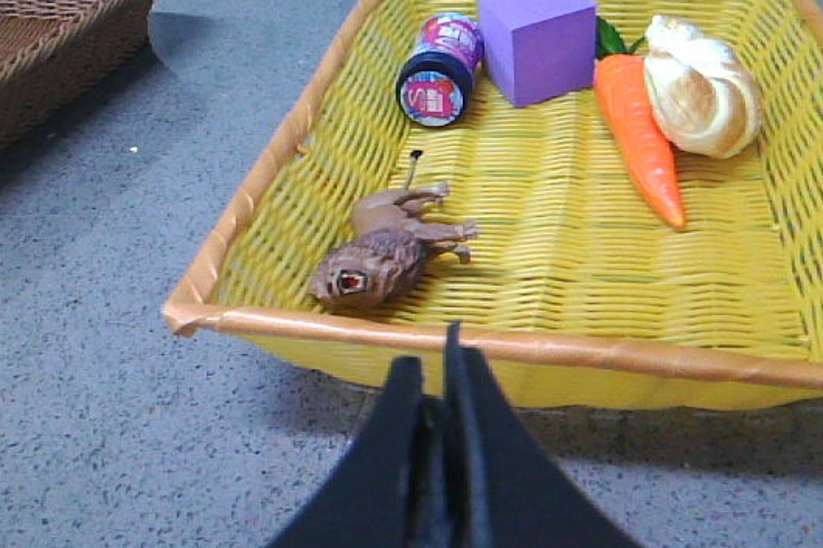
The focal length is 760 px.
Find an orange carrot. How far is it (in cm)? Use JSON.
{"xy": [621, 89], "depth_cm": 46.5}
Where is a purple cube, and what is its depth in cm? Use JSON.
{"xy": [539, 22], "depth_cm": 47.7}
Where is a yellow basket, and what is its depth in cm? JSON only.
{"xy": [788, 297], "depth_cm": 35.7}
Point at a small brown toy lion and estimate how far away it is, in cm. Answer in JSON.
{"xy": [379, 266], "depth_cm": 33.7}
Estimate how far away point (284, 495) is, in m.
0.299
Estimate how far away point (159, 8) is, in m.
0.711
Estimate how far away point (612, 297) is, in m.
0.363
